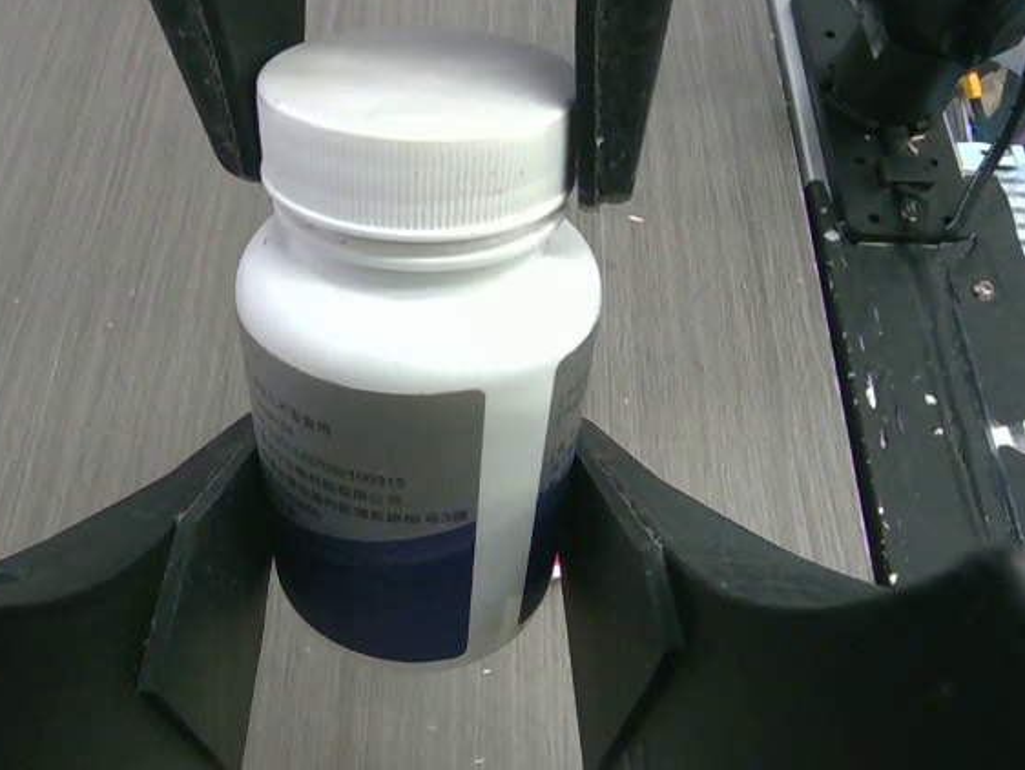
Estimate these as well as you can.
Let's figure out how wide the white bottle at [418, 269] is. A rough figure will do. Tell me briefly.
Answer:
The white bottle at [418, 269]: about 4cm.
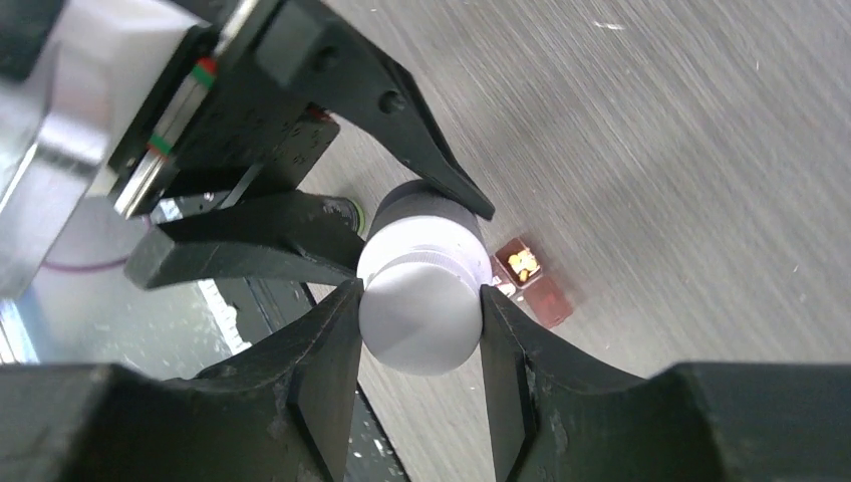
Let's figure out how wide the white cap at [423, 271] is. A rough figure will do. Tell me briefly.
Answer:
The white cap at [423, 271]: about 4cm.
